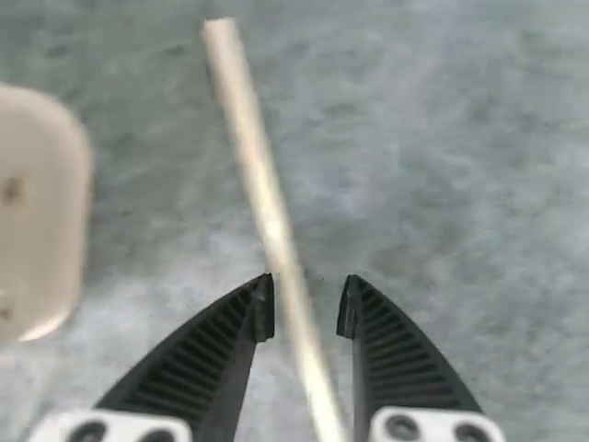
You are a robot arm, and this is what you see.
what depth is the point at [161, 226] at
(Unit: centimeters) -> 14.2 centimeters
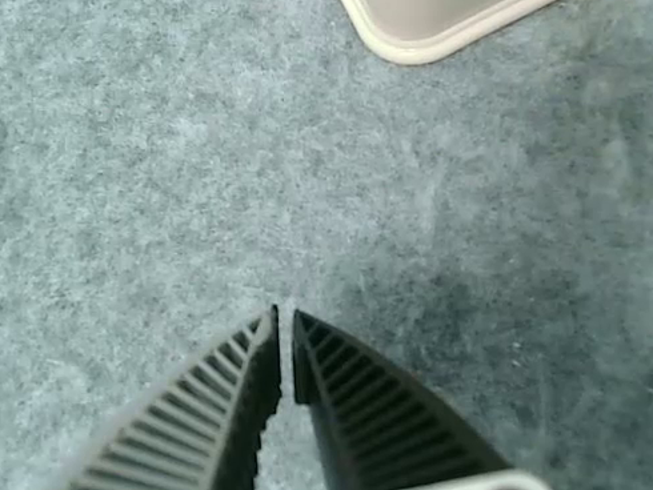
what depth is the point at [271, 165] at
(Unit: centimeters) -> 15.3 centimeters
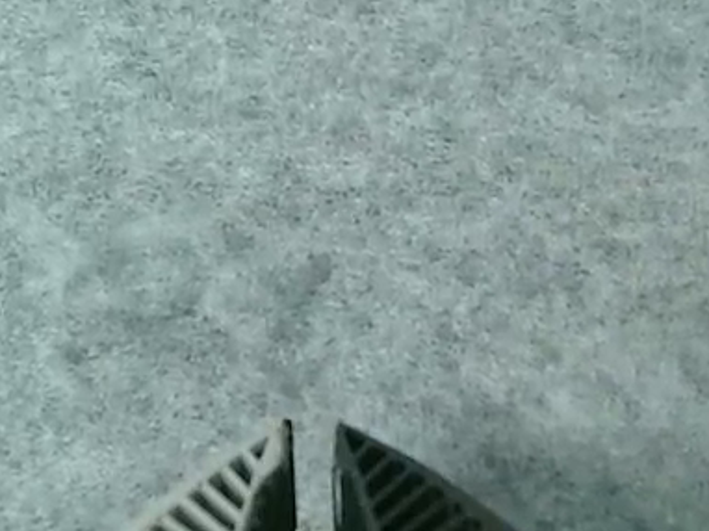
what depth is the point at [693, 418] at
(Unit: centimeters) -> 15.8 centimeters
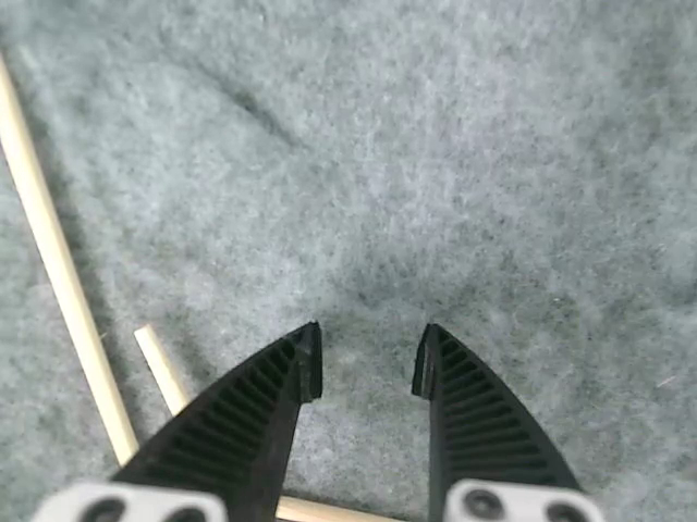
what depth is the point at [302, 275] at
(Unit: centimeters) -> 12.6 centimeters
